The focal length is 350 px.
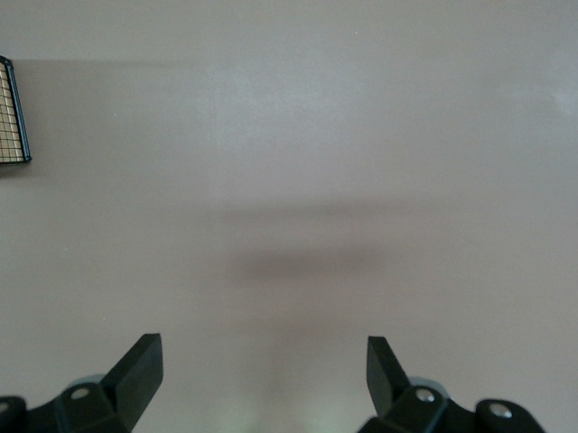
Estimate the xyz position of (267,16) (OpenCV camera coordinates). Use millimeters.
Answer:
(-35, -304, 523)

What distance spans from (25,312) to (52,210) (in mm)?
199

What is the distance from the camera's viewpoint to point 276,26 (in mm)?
526

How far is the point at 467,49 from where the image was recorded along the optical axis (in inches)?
21.09

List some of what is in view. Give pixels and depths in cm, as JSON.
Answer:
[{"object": "bare table", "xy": [298, 179], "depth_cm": 57.4}]

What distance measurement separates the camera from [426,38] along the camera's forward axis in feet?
1.746

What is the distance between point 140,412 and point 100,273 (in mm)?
552

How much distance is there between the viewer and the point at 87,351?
2.076 feet

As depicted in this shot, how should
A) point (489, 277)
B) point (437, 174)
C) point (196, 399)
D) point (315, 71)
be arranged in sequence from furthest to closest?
point (196, 399)
point (489, 277)
point (437, 174)
point (315, 71)

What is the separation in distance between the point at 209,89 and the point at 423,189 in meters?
0.381

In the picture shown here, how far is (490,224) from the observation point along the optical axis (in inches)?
23.33

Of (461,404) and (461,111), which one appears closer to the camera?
(461,111)

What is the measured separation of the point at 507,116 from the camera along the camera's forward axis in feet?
1.826

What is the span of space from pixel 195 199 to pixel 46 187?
0.811 feet

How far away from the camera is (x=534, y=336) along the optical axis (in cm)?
63.6

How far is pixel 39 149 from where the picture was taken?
1.835 feet

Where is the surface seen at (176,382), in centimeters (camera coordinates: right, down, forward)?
(-21.4, 30.7, 64.7)
